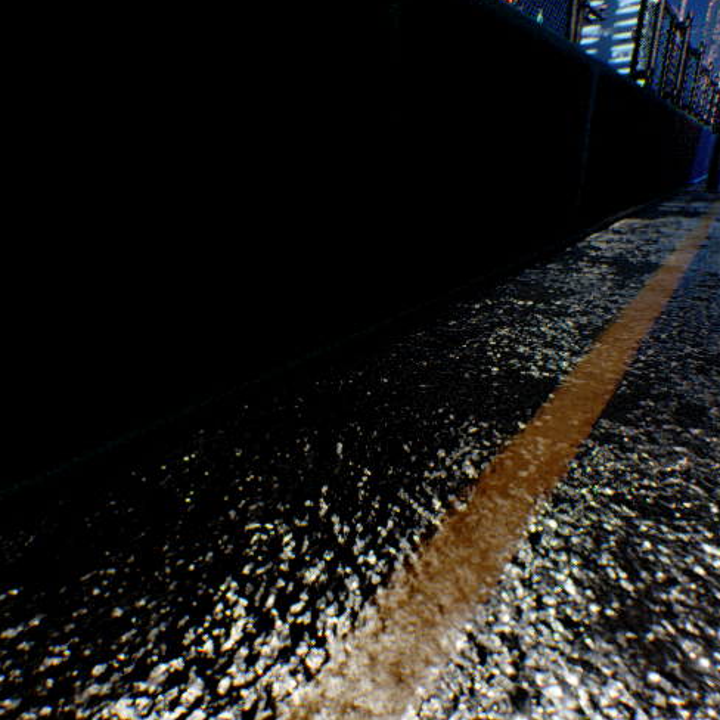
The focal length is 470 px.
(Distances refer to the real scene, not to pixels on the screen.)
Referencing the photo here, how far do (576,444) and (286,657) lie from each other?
785 mm

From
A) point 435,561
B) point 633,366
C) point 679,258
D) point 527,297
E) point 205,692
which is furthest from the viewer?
point 679,258

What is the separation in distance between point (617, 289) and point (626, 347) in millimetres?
884

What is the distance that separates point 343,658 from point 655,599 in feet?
1.55

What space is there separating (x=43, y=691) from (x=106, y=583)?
168 millimetres

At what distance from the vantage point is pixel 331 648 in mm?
659

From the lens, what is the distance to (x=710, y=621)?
688 millimetres

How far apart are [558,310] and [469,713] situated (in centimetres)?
181

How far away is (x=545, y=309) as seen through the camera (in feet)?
6.97

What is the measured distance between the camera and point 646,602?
0.72m

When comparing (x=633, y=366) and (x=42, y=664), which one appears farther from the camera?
(x=633, y=366)

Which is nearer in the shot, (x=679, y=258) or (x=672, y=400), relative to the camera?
(x=672, y=400)

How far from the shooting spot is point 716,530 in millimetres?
851

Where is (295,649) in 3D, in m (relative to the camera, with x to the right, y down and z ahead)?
(-0.09, 0.40, 0.66)

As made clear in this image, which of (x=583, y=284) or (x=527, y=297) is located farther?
(x=583, y=284)

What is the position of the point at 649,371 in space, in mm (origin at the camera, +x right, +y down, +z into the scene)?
(903, 32, 1484)

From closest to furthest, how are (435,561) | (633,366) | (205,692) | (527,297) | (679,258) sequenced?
(205,692), (435,561), (633,366), (527,297), (679,258)

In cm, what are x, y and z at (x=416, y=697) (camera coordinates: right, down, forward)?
(7, 42, 60)

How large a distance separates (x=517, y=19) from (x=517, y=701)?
291 cm

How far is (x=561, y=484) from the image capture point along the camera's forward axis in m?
0.98

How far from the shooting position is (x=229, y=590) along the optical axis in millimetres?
750

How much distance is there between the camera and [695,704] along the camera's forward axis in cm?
59

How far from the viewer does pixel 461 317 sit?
2.03 meters
